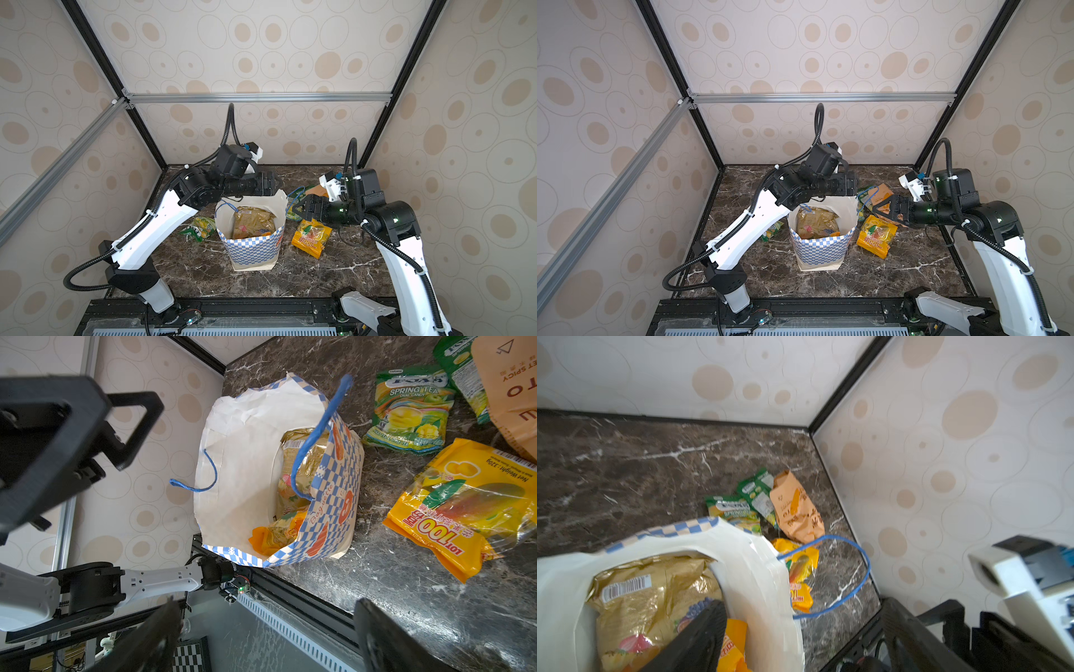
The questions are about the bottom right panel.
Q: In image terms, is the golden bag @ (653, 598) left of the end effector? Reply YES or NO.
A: YES
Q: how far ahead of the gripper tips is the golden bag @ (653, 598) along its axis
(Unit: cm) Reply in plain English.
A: The approach depth from the fingertips to the golden bag @ (653, 598) is about 15.2 cm.
